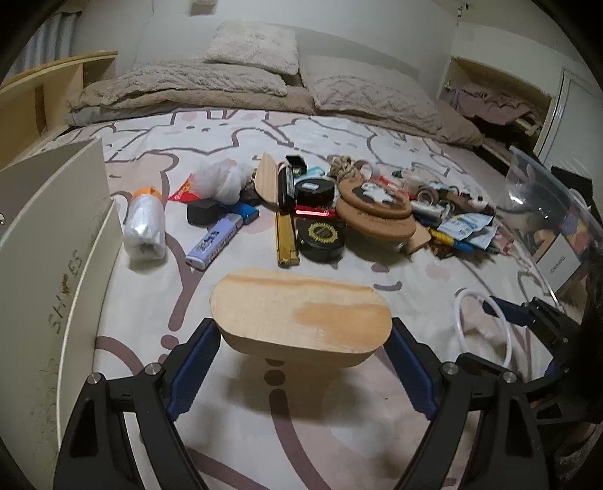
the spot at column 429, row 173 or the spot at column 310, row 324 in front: the spot at column 310, row 324
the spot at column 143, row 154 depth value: 343 mm
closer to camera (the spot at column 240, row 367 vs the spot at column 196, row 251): the spot at column 240, row 367
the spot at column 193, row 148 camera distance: 380 mm
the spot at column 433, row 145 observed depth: 702 mm
